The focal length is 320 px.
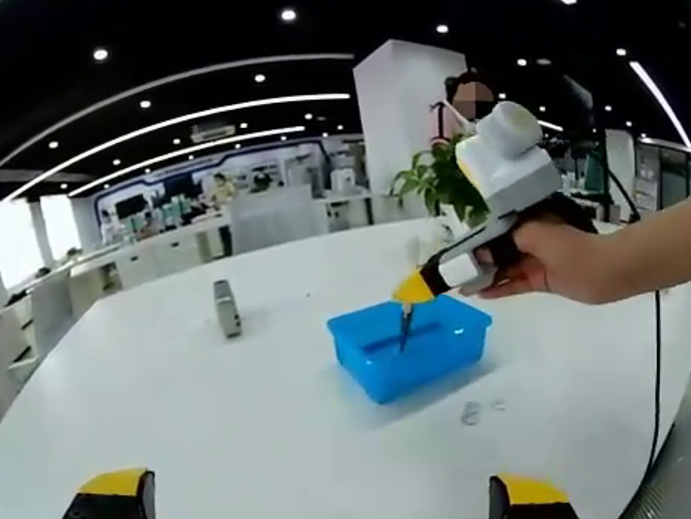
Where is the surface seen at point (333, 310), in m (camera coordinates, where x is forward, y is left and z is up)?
(0.533, 0.020, -0.087)

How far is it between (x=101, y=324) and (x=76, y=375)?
0.889ft

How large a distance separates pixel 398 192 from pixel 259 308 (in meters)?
0.457

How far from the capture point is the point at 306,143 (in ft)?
17.034

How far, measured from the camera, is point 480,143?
207 millimetres

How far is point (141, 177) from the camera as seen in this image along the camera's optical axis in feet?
15.213

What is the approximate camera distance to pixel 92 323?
0.650 metres

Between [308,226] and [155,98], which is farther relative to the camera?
[155,98]

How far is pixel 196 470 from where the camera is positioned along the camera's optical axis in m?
0.220

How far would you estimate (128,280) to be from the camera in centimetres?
223.7

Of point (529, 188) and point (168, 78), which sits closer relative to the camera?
point (529, 188)

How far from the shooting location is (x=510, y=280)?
0.829 feet

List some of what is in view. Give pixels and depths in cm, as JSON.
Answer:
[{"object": "container", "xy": [385, 374], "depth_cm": 28.2}]

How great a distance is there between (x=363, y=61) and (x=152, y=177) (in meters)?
3.934

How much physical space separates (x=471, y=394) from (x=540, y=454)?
0.104 metres

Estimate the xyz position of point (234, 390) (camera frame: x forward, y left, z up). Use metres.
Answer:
(0.342, 0.137, -0.157)

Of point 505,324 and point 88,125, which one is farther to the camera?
point 88,125

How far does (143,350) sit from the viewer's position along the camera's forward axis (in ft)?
1.544
